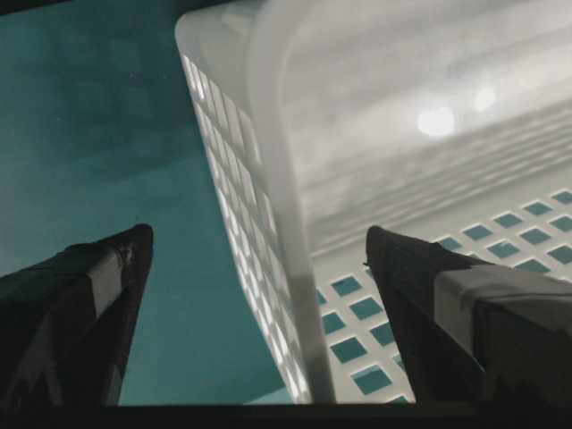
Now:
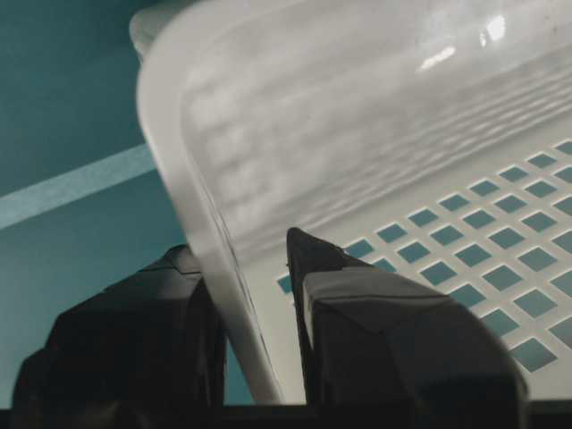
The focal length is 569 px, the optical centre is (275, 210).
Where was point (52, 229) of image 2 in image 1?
out of view
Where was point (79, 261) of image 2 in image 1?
out of view
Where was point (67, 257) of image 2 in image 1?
out of view
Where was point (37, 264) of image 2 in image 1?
out of view
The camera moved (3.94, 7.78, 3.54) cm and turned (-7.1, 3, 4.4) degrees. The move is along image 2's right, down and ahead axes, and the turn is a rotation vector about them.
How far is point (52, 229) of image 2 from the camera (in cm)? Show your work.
In image 1: out of view, so can't triangulate
Estimated depth ≈ 22.1 cm
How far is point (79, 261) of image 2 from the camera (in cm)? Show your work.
In image 1: out of view, so can't triangulate
Estimated depth ≈ 23.2 cm
